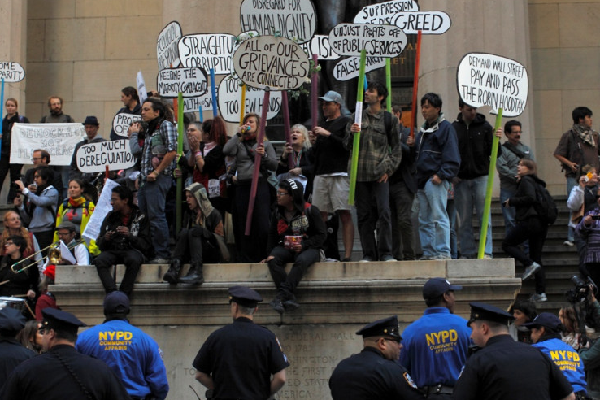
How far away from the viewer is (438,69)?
18851 millimetres

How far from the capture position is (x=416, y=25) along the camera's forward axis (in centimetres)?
1342

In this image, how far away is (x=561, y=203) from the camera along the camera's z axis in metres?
17.0

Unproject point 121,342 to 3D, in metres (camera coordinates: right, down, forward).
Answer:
(-1.43, 1.15, 9.26)

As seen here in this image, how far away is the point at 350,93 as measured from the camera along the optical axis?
697 inches

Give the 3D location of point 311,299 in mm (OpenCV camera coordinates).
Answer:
(116, 977, 11324)

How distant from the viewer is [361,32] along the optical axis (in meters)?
12.9

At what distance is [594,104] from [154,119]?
37.2 ft

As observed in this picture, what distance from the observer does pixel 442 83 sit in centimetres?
1871

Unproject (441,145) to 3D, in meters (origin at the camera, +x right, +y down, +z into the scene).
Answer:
(1.46, -0.56, 11.92)

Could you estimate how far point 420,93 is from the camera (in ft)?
63.9

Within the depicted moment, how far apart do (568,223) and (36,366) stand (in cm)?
1006

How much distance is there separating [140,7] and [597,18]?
8.90 m

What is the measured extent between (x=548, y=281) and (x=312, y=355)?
467 centimetres

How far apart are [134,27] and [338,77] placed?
1040 cm

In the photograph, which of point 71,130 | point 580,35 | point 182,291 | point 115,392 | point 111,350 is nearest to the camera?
point 115,392

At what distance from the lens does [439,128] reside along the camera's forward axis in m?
12.0

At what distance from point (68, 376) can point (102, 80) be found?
53.0 feet

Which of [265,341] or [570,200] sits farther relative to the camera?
[570,200]

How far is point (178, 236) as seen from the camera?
12.1 metres

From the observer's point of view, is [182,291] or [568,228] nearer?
[182,291]

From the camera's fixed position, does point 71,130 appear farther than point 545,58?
No

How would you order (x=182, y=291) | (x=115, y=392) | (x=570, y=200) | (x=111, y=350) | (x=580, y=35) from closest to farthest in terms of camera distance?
(x=115, y=392) → (x=111, y=350) → (x=182, y=291) → (x=570, y=200) → (x=580, y=35)
